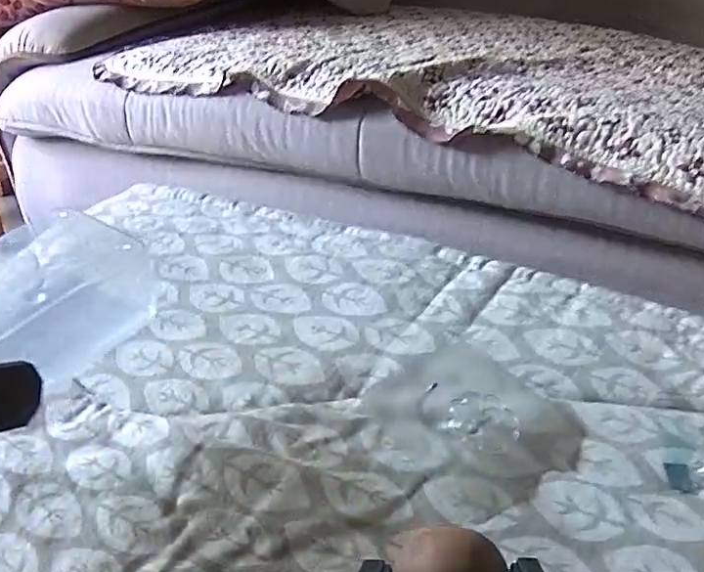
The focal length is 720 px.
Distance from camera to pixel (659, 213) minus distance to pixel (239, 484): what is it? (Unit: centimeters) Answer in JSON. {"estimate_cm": 33.3}
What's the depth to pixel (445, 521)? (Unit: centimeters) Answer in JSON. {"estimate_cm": 16.2}
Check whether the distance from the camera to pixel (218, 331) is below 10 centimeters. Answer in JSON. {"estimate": false}
